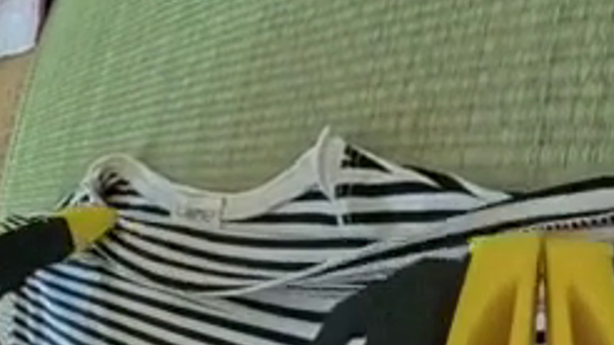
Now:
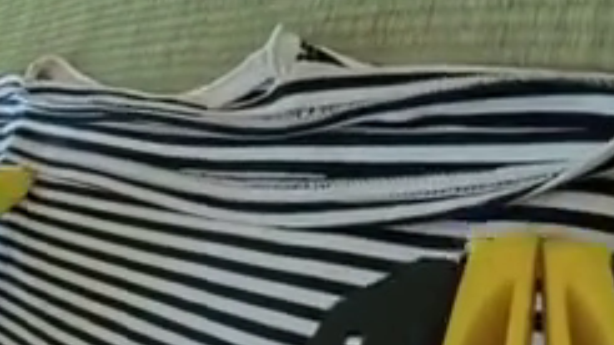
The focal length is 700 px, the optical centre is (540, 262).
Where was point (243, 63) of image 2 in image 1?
[295, 164]
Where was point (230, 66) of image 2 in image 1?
[284, 166]
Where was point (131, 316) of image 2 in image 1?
out of view
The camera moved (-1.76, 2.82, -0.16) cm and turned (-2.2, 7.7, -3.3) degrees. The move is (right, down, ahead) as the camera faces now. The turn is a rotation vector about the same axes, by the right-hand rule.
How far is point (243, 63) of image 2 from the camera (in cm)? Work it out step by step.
Same point in image 1: (295, 164)
Lens distortion: too large to triangulate
Estimated depth ≈ 33.6 cm
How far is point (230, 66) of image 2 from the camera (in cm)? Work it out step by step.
Same point in image 1: (284, 166)
Lens distortion: too large to triangulate
Estimated depth ≈ 34.7 cm
